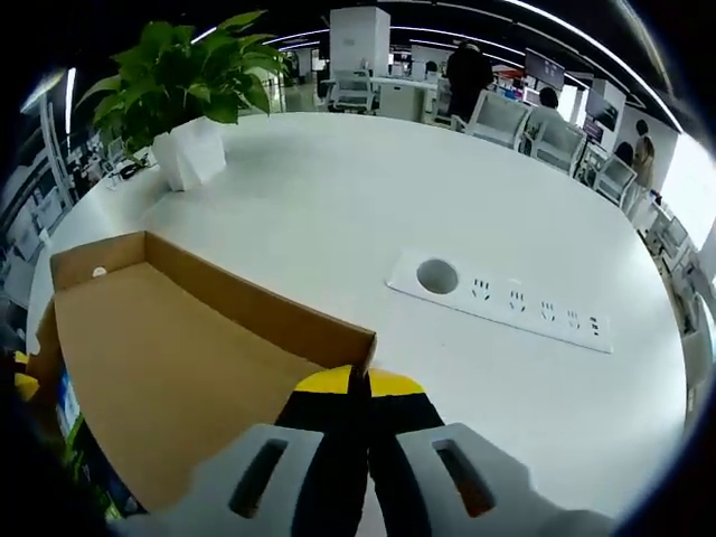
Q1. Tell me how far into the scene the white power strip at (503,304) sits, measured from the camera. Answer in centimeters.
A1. 19.2

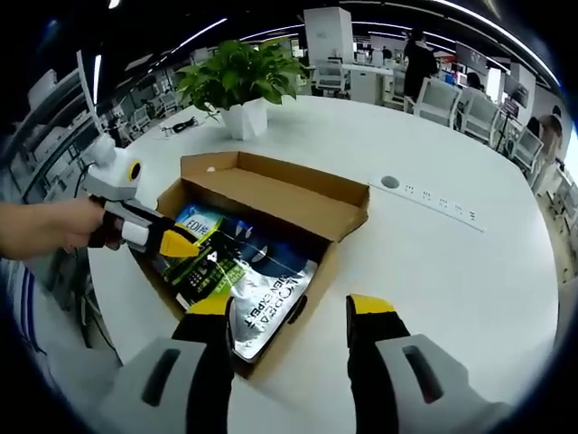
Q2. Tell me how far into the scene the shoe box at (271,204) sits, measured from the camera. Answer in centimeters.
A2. 25.3

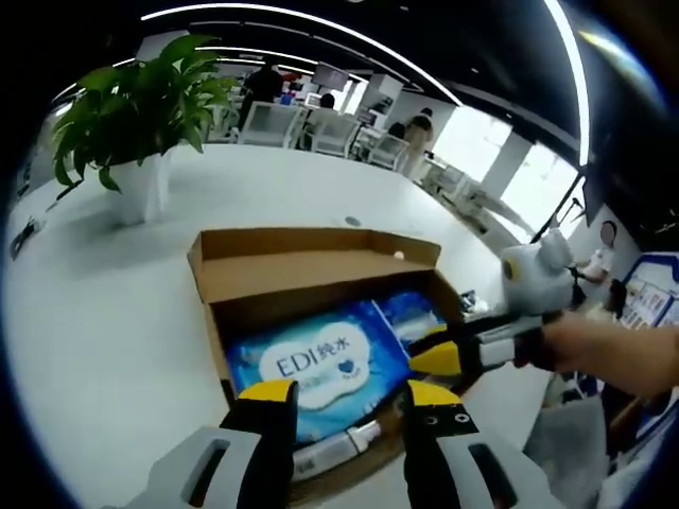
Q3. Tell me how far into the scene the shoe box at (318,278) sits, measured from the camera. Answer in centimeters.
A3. 22.4

